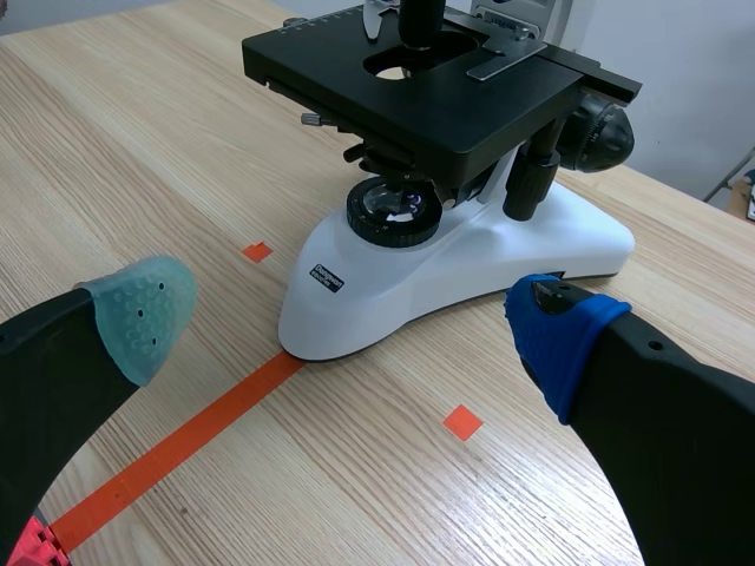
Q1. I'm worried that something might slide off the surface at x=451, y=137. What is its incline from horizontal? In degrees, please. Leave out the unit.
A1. 2

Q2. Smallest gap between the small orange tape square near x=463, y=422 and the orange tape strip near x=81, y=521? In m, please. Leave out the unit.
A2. 0.104

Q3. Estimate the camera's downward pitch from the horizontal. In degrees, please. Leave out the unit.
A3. 48

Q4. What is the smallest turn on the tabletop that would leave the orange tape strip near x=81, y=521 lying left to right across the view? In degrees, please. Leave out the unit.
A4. 47

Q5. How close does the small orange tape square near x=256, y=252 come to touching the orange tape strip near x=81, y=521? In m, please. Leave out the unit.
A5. 0.096

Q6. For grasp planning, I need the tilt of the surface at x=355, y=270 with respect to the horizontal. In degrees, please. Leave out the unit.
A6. 25

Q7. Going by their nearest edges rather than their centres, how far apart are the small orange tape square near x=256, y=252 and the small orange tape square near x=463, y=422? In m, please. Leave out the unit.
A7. 0.198

